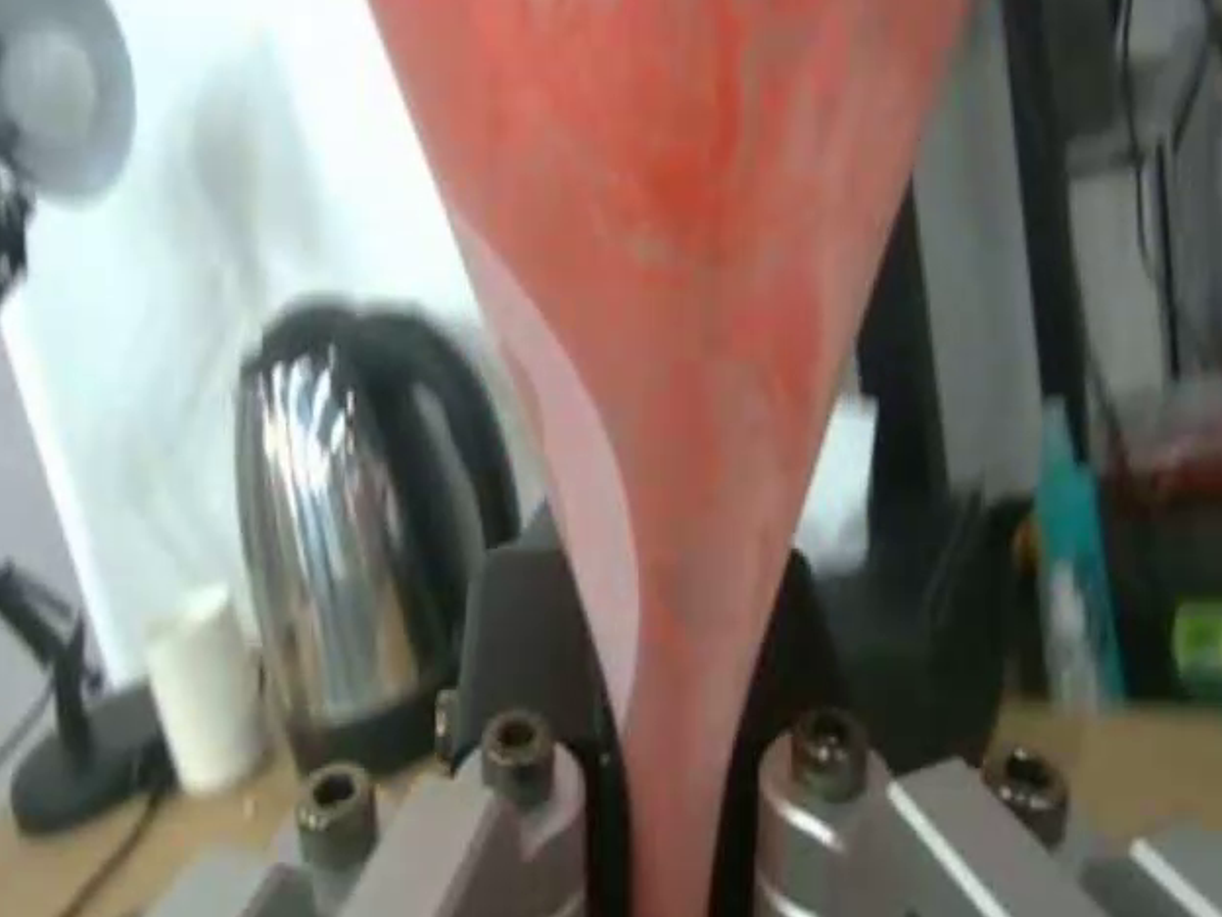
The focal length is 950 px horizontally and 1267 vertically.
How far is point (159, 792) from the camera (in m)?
0.71
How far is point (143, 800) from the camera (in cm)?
72.5
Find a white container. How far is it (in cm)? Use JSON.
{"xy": [202, 661], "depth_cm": 67.5}
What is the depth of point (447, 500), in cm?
66.2
